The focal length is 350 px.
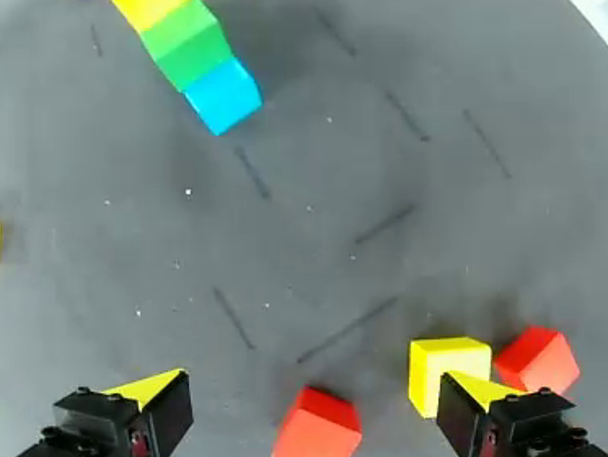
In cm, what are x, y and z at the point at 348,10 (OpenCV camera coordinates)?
(2.5, -13.6, 18.1)

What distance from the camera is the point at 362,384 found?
6.07 inches

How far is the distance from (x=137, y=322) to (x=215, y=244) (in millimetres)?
62

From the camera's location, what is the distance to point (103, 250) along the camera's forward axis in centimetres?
17.2

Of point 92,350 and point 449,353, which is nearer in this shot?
point 449,353

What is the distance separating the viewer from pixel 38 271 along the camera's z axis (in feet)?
0.572

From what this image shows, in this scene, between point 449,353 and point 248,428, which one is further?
point 248,428

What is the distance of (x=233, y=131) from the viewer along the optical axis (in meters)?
0.174

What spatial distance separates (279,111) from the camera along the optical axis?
17.4cm

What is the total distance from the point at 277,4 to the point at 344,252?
0.527 ft

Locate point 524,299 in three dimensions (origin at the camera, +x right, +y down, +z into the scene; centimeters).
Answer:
(11.6, 3.6, 15.3)

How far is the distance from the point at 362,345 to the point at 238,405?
7.1cm

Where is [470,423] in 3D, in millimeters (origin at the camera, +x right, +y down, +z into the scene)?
(42, 49, 70)

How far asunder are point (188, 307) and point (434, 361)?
119 mm

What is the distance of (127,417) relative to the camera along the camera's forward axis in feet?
0.206

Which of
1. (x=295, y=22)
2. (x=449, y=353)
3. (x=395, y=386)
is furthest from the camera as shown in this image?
(x=295, y=22)

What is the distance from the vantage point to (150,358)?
16.2cm

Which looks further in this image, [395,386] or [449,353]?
[395,386]

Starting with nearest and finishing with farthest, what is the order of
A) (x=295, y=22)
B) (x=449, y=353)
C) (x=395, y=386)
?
(x=449, y=353)
(x=395, y=386)
(x=295, y=22)

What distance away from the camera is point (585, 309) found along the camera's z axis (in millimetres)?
149

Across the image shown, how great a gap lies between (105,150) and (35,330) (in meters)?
0.127

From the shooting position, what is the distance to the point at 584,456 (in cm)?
4.1

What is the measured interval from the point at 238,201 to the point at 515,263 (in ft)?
0.483
